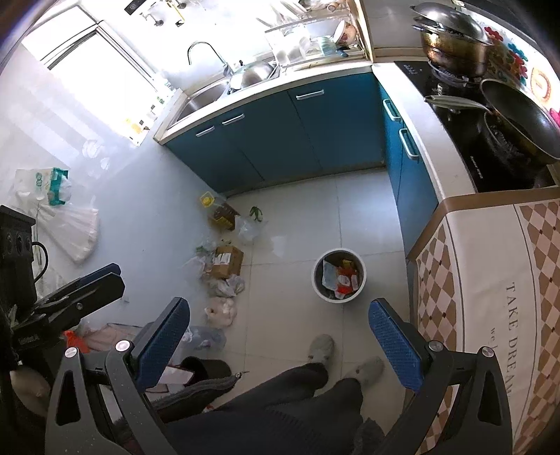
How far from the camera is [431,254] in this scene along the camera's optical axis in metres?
0.464

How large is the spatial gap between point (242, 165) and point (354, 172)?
741mm

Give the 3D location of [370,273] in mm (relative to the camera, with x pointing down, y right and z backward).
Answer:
(207, 499, -1081)

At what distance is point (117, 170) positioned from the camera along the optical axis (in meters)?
0.823

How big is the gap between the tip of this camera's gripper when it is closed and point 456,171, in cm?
51.6

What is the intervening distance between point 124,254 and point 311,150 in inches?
44.93

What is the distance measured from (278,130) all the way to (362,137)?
46.1 centimetres

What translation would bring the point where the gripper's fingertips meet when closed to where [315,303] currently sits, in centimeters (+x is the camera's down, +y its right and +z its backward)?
(34.4, 20.5, -101.1)

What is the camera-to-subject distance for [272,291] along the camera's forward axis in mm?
1271

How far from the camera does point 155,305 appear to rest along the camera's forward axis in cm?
97.3

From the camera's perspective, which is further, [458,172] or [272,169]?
[272,169]

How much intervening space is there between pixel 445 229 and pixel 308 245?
0.947m

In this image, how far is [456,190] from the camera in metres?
0.354

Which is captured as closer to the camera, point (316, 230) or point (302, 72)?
point (302, 72)

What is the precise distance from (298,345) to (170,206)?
1076 mm

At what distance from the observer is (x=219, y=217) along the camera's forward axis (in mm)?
1439

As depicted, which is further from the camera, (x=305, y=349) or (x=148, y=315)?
(x=305, y=349)

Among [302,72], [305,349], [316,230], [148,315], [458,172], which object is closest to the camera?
[458,172]

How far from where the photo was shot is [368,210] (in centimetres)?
121.7

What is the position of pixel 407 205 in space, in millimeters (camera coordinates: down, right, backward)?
(-121, 535, -774)

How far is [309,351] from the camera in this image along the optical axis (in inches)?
39.80

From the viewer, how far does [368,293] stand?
104.2 cm

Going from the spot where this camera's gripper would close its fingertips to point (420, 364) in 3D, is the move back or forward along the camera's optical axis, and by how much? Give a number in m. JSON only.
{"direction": "back", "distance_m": 0.068}

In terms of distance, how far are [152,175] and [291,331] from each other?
1177 millimetres

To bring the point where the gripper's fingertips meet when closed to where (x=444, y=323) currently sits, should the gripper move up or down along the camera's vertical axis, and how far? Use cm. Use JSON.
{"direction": "down", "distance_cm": 15.5}

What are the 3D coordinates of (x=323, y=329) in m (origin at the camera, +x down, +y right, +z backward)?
(0.508, 0.245, -1.063)

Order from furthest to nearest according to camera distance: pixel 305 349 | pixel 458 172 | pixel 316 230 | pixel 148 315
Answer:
pixel 316 230 > pixel 305 349 > pixel 148 315 > pixel 458 172
